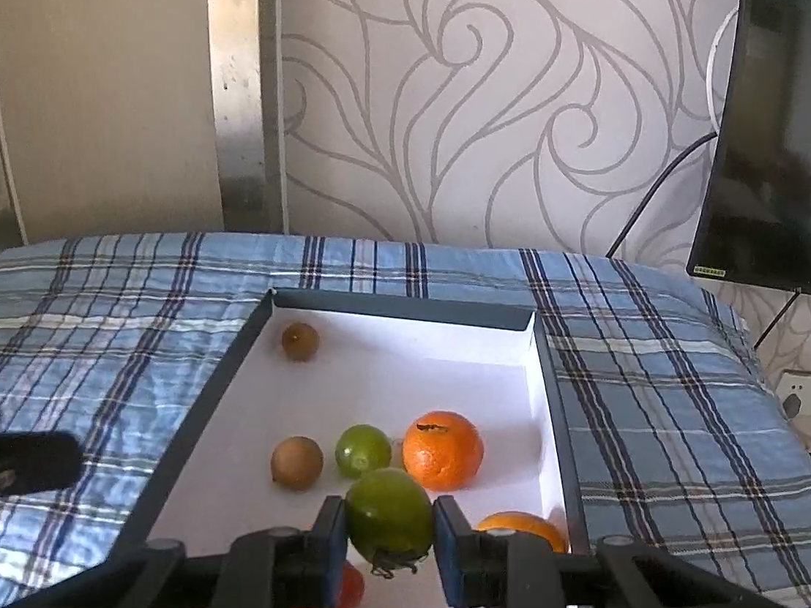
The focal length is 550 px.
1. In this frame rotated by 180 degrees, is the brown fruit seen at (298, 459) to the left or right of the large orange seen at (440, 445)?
Right
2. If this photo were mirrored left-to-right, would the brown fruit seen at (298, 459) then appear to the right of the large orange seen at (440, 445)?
Yes
